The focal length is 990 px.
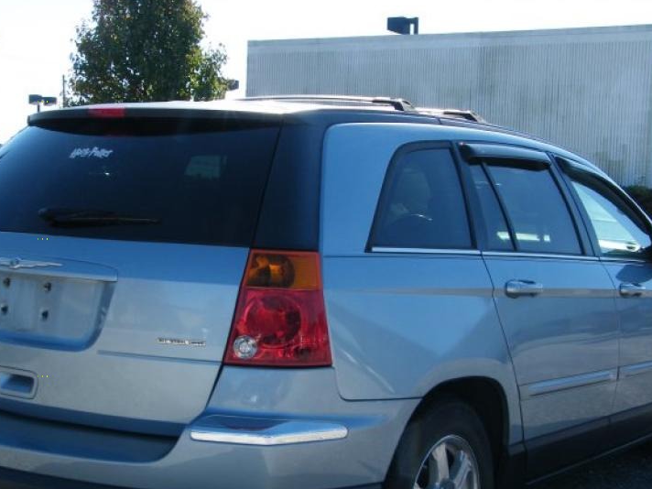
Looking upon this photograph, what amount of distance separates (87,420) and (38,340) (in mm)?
306

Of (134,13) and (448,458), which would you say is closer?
(448,458)

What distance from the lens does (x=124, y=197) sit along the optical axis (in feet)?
10.4

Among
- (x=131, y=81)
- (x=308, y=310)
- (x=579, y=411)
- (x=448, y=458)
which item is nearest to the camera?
(x=308, y=310)

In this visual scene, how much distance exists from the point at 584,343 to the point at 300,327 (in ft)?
5.74

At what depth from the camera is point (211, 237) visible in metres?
2.97

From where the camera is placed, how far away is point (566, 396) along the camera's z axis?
4082mm

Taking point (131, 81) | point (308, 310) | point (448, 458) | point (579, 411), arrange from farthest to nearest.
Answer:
point (131, 81) > point (579, 411) > point (448, 458) > point (308, 310)

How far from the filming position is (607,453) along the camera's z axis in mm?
4574

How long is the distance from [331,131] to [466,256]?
0.74m

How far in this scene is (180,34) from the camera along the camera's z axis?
56.4 ft

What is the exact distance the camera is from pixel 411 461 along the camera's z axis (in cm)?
317

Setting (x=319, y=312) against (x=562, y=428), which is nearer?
(x=319, y=312)

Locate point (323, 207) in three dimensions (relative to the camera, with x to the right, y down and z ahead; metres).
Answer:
(-0.01, -0.11, 3.06)

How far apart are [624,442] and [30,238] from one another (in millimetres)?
2990

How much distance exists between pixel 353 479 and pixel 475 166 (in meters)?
1.52

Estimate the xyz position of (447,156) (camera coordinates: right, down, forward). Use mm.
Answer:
(466, -339, 3800)

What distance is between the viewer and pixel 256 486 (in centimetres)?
277

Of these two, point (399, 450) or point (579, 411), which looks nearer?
point (399, 450)

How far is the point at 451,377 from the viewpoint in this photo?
131 inches

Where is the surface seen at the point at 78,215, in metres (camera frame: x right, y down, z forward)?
(-0.79, -0.09, 3.15)

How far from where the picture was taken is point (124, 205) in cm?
314

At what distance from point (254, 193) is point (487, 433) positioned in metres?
1.42
